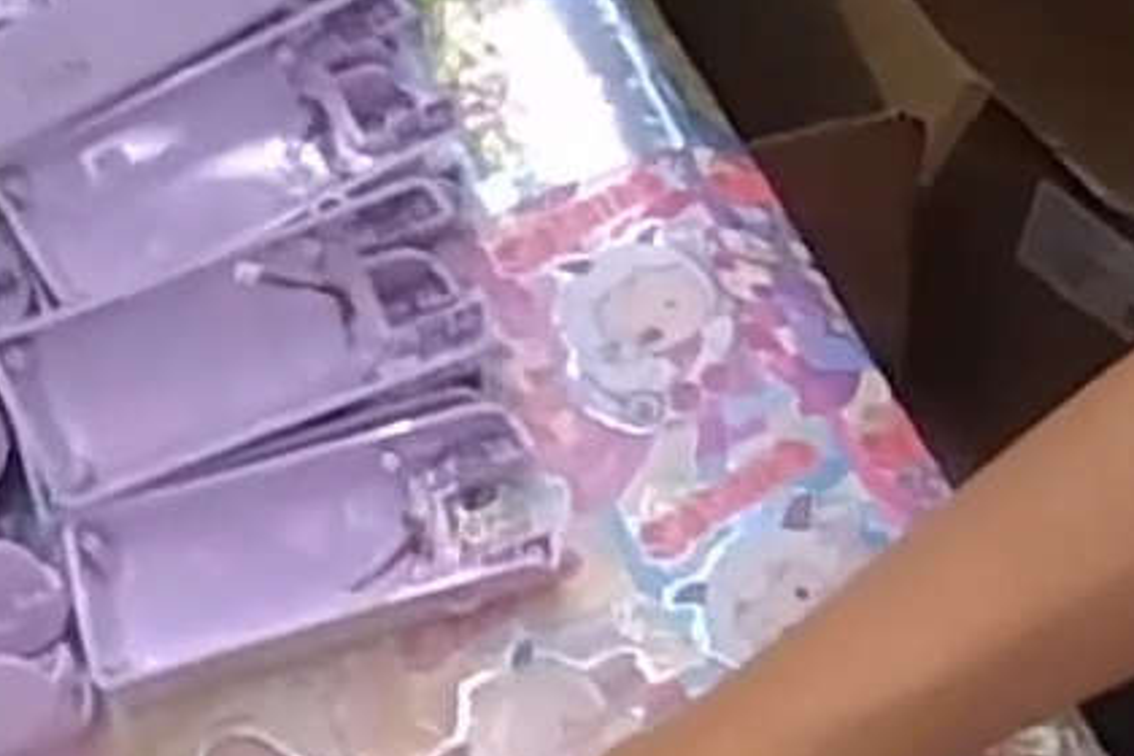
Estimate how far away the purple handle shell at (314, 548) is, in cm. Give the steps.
Edge pixels: (74, 614), (554, 478)
Actual size ~ 12.2 cm
Apparent size = sqrt((554 - 74)**2 + (614 - 478)**2) = 499 px
Focal length ~ 1770 px
Depth = focal length * actual size / apparent size = 1770 * 12.2 / 499 = 43.3 cm
